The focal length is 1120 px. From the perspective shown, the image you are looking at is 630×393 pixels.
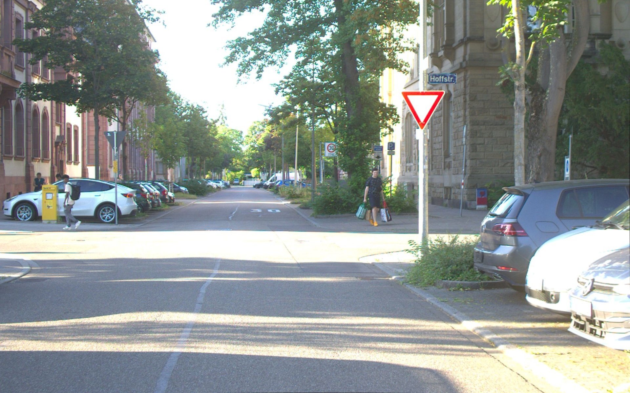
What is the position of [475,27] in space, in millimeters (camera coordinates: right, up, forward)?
(6788, 6829, 46797)

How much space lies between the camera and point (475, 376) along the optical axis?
8825 millimetres

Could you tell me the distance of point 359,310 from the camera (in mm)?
13134

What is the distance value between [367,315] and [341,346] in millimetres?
2475

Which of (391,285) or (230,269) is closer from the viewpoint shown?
(391,285)

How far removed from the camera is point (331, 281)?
56.5ft

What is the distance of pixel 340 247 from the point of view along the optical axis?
2522cm

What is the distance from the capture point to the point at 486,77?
46250mm

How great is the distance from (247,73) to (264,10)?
300 cm

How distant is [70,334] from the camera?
1106 cm

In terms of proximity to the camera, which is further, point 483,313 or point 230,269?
point 230,269

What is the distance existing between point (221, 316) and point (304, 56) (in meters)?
36.8

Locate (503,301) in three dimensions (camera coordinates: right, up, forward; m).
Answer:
(2.36, -1.35, 13.94)

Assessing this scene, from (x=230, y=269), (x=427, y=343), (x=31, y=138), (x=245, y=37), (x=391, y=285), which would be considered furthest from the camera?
(x=31, y=138)

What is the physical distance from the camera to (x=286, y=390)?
318 inches

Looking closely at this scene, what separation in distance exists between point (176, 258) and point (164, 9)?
37931 millimetres

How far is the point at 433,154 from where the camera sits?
62178mm

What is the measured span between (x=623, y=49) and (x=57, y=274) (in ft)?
88.9

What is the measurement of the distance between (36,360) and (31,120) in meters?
47.0

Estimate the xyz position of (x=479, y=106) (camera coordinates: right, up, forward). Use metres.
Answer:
(6.85, 3.53, 46.34)

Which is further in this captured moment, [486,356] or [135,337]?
[135,337]

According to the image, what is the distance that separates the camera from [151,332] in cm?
1112

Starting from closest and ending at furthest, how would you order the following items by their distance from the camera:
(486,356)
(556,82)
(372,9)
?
(486,356) → (556,82) → (372,9)
